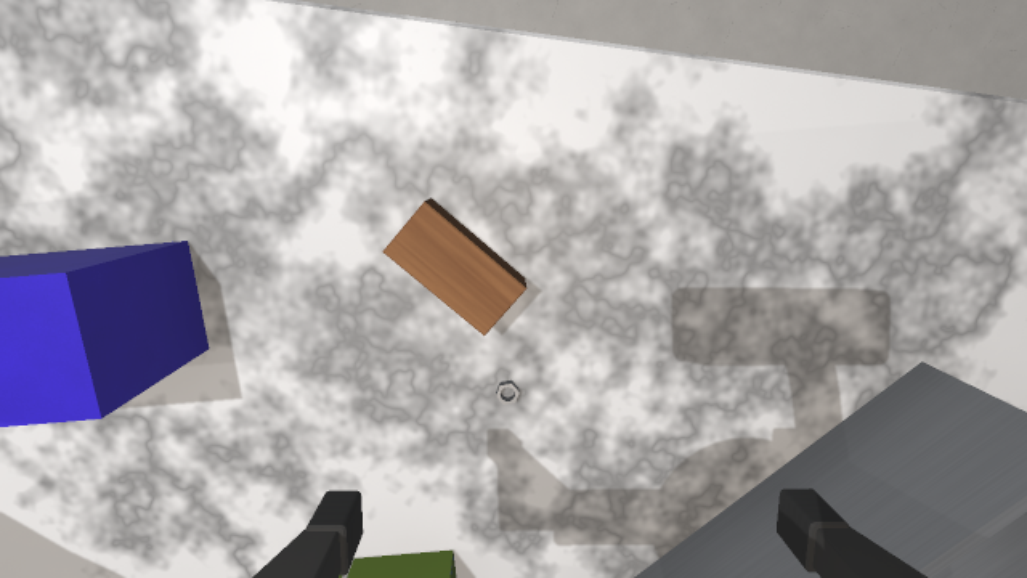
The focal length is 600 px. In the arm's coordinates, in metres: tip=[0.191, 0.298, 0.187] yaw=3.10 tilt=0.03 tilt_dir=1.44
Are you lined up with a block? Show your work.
Block: at (456, 265)
Spot straight below the gripper: (541, 356)
Error right in the image: about -0.037 m
Error up in the image: about 0.048 m
Image right, in the arm's axes = (cos(yaw), sin(yaw)) = (cos(3.10), sin(3.10)) = (-0.999, 0.042)
Image up, in the arm's axes = (-sin(yaw), cos(yaw)) = (-0.042, -0.999)
Move = error right * image right + error up * image up = -0.037 * (-0.999, 0.042) + 0.048 * (-0.042, -0.999) = (0.035, -0.050) m
Target = tip + move = (0.191, 0.298) + (0.035, -0.050) = (0.226, 0.248) m
Length of the move = sqrt(0.035^2 + (-0.050)^2) = 0.061 m
Lined up (within 0.02 m)? 0.061 >= 0.02, so no
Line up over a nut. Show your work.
Nut: at (507, 398)
Spot straight below the gripper: (541, 356)
Error right in the image: about -0.016 m
Error up in the image: about -0.020 m
Image right, in the arm's axes = (cos(yaw), sin(yaw)) = (cos(3.10), sin(3.10)) = (-0.999, 0.042)
Image up, in the arm's axes = (-sin(yaw), cos(yaw)) = (-0.042, -0.999)
Move = error right * image right + error up * image up = -0.016 * (-0.999, 0.042) + (-0.020) * (-0.042, -0.999) = (0.017, 0.019) m
Target = tip + move = (0.191, 0.298) + (0.017, 0.019) = (0.208, 0.317) m
Length of the move = sqrt(0.017^2 + 0.019^2) = 0.025 m
Already lined up (within 0.02 m)? 0.025 >= 0.02, so no
